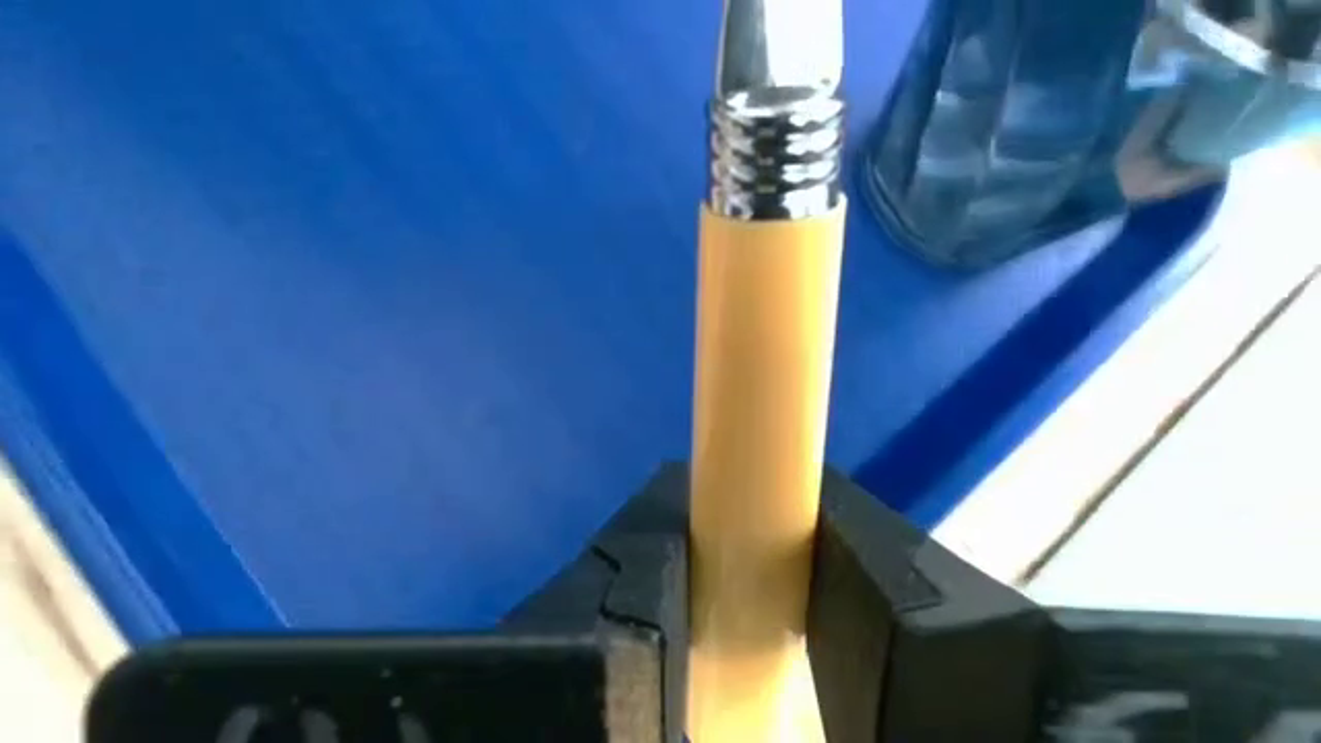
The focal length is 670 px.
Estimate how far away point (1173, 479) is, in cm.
20.9
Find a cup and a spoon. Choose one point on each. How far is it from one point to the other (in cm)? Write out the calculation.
Cup: pixel (1026, 114), depth ≈ 16.0 cm
Spoon: pixel (770, 310), depth ≈ 7.1 cm
Gap across the image ≈ 9.3 cm
Depth gap = 16.0 − 7.1 = 8.9 cm
Total distance = √(gap across the image² + depth gap²) = √(9.3² + 8.9²) = 12.9 cm
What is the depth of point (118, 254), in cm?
19.4
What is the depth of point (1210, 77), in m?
0.12
